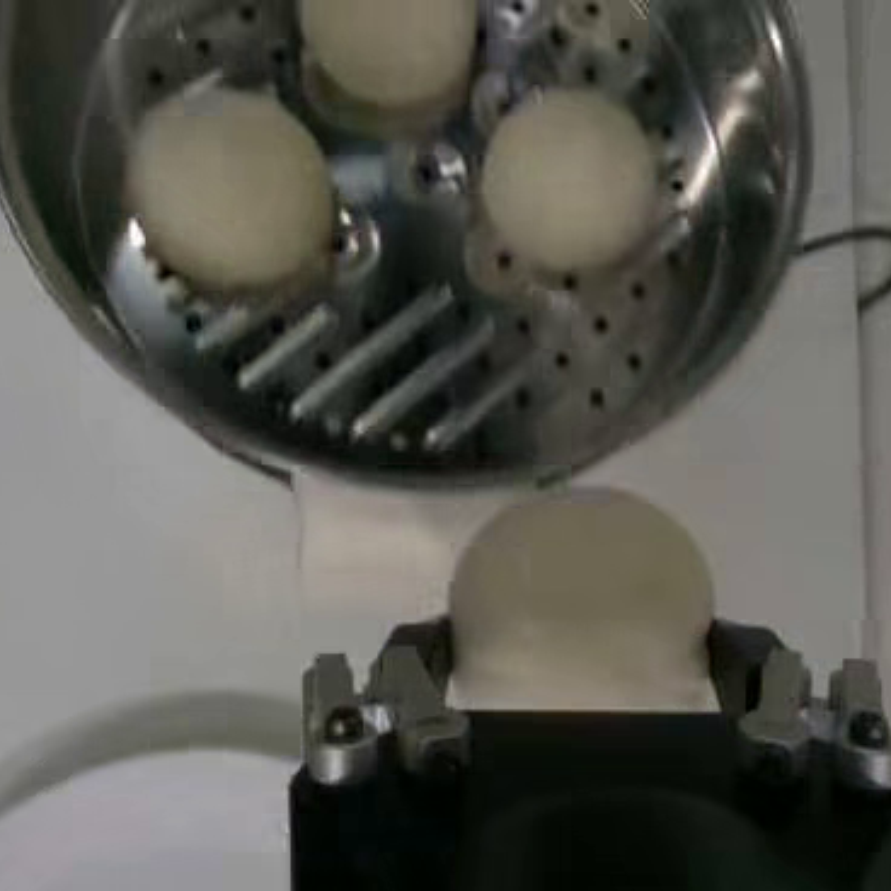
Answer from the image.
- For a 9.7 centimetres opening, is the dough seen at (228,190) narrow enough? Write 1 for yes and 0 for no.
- 1
